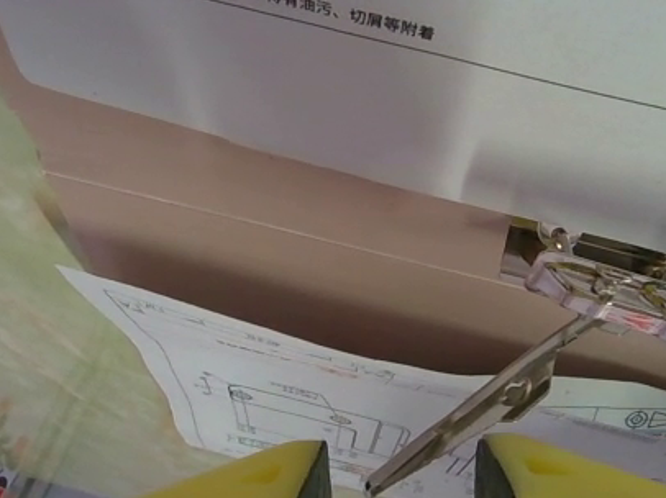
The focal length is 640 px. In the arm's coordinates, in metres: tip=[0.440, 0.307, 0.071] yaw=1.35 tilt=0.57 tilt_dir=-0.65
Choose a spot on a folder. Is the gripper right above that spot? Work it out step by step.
Folder: pixel (273, 233)
Where the gripper would land: (466, 200)
Error right in the picture ≈ -0.044 m
Error up in the picture ≈ -0.025 m
Picture right, in the arm's axes = (cos(yaw), sin(yaw)) = (cos(1.35), sin(1.35)) = (0.219, 0.976)
Picture up, in the arm's axes = (-sin(yaw), cos(yaw)) = (-0.976, 0.219)
Move = error right × picture right + error up × picture up = -0.044 × (0.219, 0.976) + (-0.025) × (-0.976, 0.219) = (0.015, -0.048) m
Target = tip + move = (0.440, 0.307) + (0.015, -0.048) = (0.455, 0.259) m
Distance to move = √(0.015² + (-0.048)²) = 0.050 m
Lined up (within 0.02 m)? 0.050 ≥ 0.02, so no
